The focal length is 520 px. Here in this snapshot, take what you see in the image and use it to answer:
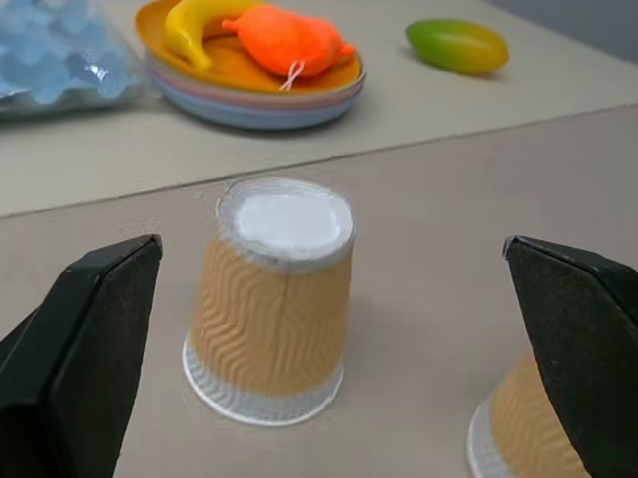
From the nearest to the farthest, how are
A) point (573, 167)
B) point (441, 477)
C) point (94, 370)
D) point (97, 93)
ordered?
point (94, 370), point (441, 477), point (97, 93), point (573, 167)

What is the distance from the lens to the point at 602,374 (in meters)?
0.08

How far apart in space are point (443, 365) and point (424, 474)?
5.9 centimetres

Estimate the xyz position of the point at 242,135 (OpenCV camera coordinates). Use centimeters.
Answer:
(-6.0, -8.1, 40.1)

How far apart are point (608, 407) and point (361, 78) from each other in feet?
1.27

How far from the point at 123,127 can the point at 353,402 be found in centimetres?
27.0

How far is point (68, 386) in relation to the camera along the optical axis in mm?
61

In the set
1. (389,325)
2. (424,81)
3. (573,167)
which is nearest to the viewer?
(389,325)

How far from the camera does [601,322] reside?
0.250ft

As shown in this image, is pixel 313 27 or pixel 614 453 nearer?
pixel 614 453

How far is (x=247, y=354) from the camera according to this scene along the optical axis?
19.9cm

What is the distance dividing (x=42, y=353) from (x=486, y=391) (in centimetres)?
22.8

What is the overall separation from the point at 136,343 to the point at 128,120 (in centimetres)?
34.2

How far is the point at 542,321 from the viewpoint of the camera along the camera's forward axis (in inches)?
3.66

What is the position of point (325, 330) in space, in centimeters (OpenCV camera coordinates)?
(0.2, 3.6, 20.4)

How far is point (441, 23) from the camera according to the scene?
1.960 ft

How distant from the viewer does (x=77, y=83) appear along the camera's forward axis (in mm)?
363

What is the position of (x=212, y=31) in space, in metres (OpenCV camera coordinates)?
(-0.092, -0.179, 0.436)

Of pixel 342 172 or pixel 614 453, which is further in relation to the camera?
pixel 342 172

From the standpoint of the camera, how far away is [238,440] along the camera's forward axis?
0.21 m

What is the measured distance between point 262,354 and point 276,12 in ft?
1.09

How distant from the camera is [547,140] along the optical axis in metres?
0.49

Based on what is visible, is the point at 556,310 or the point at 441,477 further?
the point at 441,477
